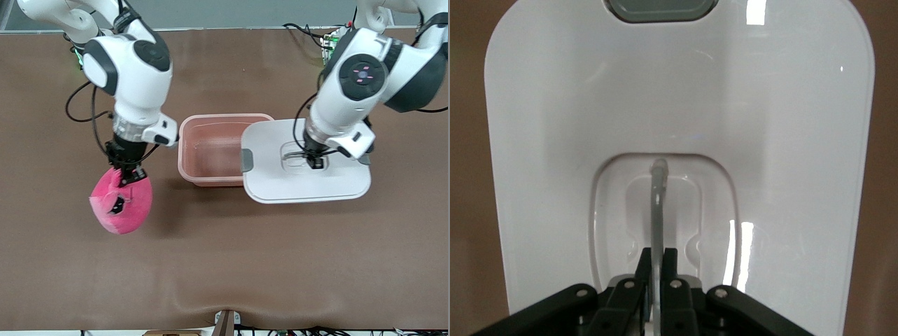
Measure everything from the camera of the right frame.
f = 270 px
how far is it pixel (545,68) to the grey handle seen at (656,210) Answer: 10.8 cm
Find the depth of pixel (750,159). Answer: 15.7 cm
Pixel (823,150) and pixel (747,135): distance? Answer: 4.2 cm
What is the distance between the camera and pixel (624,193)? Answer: 17.3 cm
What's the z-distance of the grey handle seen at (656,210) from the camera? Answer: 16.5 cm
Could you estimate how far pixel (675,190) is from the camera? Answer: 16.8 cm
